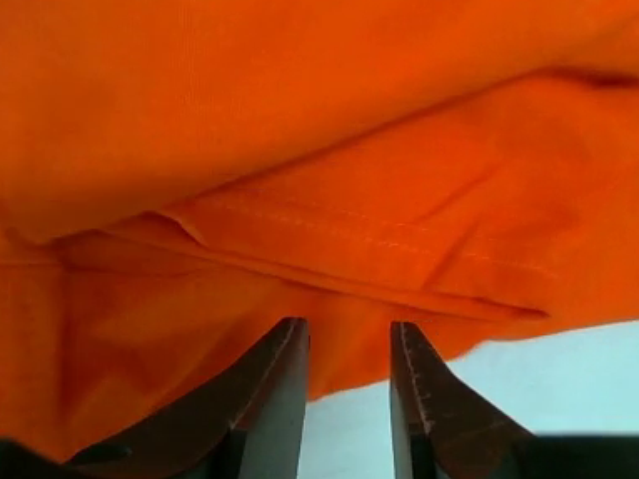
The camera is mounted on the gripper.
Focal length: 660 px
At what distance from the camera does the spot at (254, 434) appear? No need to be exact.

about 9 cm

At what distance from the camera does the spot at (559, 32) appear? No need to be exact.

about 18 cm

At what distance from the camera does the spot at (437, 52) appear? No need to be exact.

about 17 cm

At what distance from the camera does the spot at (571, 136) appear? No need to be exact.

about 20 cm

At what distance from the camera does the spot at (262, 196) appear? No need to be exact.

about 19 cm

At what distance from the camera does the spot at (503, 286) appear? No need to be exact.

about 20 cm

